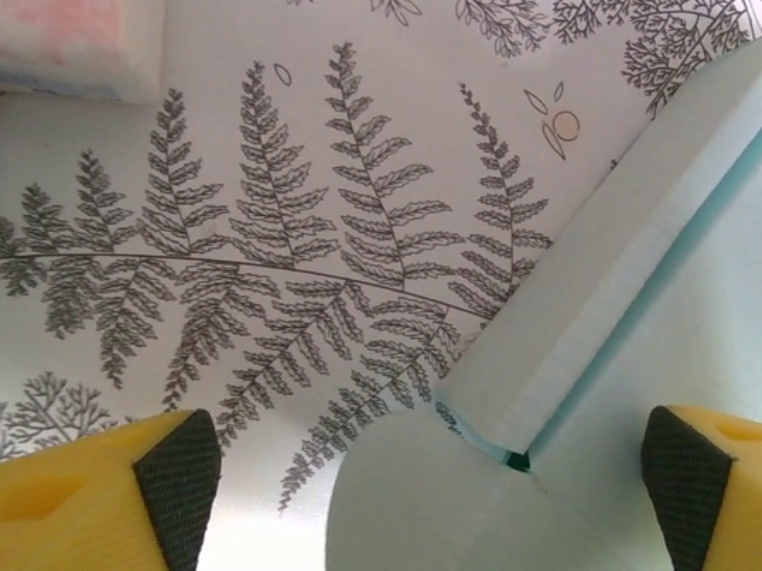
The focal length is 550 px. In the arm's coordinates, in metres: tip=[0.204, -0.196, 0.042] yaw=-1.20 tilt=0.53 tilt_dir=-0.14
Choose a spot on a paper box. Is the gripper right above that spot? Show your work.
Paper box: pixel (704, 284)
Spot straight below the gripper: (390, 385)
Offset right in the picture ≈ 0.053 m
Offset up in the picture ≈ 0.023 m
Picture right, in the arm's axes = (cos(yaw), sin(yaw)) = (cos(-1.20), sin(-1.20)) = (0.362, -0.932)
Picture up, in the arm's axes = (-sin(yaw), cos(yaw)) = (0.932, 0.362)
Move = offset right × picture right + offset up × picture up = 0.053 × (0.362, -0.932) + 0.023 × (0.932, 0.362) = (0.041, -0.041) m
Goal = tip + move = (0.204, -0.196) + (0.041, -0.041) = (0.245, -0.237) m
Distance to move = √(0.041² + (-0.041)²) = 0.058 m
Lined up (within 0.02 m)? 0.058 ≥ 0.02, so no
